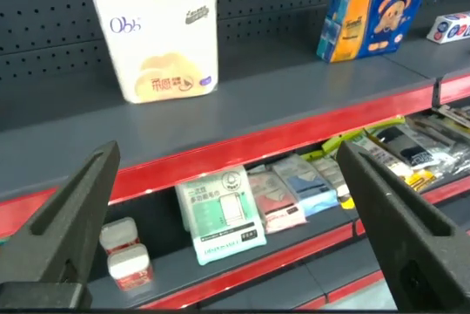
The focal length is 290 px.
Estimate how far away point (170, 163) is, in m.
0.363
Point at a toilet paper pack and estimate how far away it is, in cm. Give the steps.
Pixel: (160, 48)
Edges: (109, 51), (218, 51)
Size in pixels = 218 - 109 = 109 px
True size ≈ 15.4 cm
Distance = focal length × true size / size in pixels = 290 × 15.4 / 109 = 41.0 cm
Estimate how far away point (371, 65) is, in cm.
51.4
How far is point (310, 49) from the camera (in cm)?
58.6
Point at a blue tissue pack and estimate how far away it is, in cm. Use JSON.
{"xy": [363, 26], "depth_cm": 49.4}
